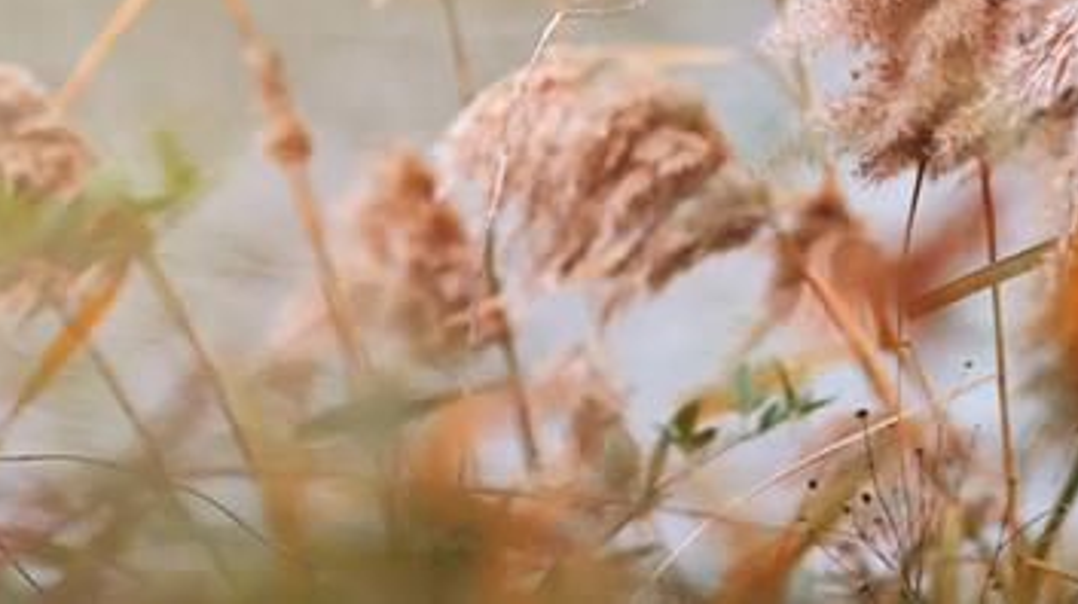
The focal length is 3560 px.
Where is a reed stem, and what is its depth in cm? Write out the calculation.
Position in the image: (1000, 361)
Edges: (984, 157), (1012, 538)
Apparent size = sqrt((1012 - 984)^2 + (538 - 157)^2) = 382 px
True size: about 18.8 cm
Distance from the camera = focal length * true size / apparent size = 3560 * 18.8 / 382 = 175.2 cm
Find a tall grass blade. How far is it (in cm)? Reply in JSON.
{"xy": [68, 343], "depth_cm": 184.7}
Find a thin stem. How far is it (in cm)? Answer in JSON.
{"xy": [285, 144], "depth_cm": 217.2}
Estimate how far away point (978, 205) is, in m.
1.925
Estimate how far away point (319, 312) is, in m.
2.100
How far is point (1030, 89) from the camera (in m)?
1.589
